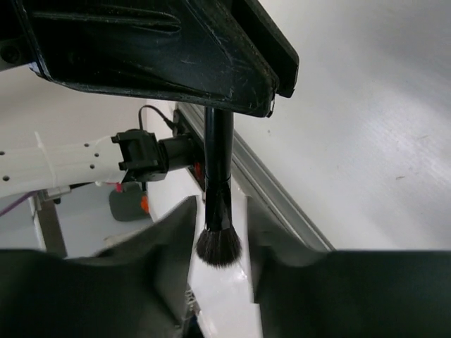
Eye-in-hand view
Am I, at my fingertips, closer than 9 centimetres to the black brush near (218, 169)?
Yes
